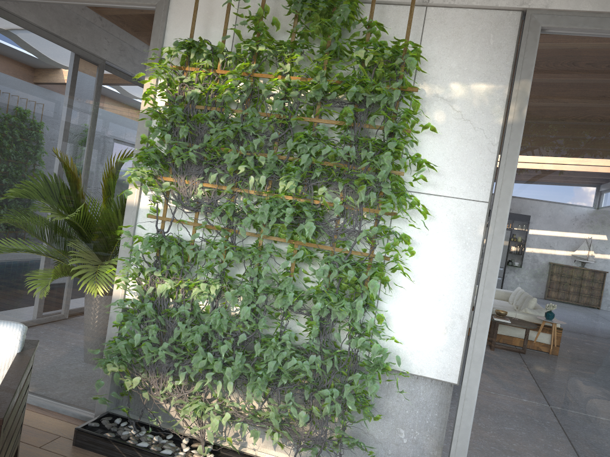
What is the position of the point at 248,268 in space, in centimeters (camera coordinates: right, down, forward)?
(-30, 21, 281)

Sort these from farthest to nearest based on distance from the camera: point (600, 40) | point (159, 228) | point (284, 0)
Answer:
1. point (159, 228)
2. point (284, 0)
3. point (600, 40)

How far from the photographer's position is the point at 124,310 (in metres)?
3.23

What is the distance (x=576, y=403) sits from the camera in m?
2.56

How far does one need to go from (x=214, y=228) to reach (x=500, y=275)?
151cm

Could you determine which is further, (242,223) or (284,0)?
(284,0)

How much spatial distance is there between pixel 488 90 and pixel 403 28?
1.83 feet

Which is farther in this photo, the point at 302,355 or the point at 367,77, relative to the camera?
the point at 302,355

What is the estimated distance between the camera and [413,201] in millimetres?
2614

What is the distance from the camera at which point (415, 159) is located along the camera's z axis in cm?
262

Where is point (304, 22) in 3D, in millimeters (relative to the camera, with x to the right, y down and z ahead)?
(-2, -1083, 2771)

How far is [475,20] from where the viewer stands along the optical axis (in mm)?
2692

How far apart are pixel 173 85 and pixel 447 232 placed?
173cm

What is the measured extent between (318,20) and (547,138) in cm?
130

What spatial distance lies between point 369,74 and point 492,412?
6.13 ft

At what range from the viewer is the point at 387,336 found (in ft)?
9.15

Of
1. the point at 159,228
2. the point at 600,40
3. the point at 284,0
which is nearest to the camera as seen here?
the point at 600,40

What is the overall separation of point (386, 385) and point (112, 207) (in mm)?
1949

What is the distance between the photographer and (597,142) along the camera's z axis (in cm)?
255

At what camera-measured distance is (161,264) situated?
3.00 m

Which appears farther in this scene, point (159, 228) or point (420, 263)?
point (159, 228)

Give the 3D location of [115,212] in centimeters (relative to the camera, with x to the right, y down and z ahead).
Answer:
(-117, -10, 326)

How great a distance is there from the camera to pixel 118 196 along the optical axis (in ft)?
10.7
